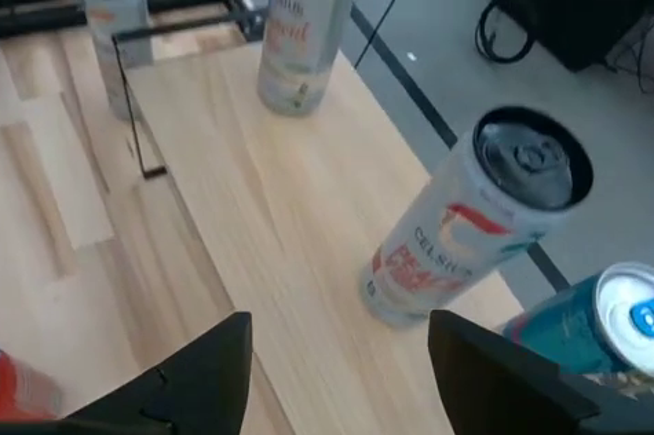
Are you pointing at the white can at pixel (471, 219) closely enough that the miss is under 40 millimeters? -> no
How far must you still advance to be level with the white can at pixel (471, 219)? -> That'd be 94 millimeters.
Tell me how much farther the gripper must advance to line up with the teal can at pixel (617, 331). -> 66 millimeters more.
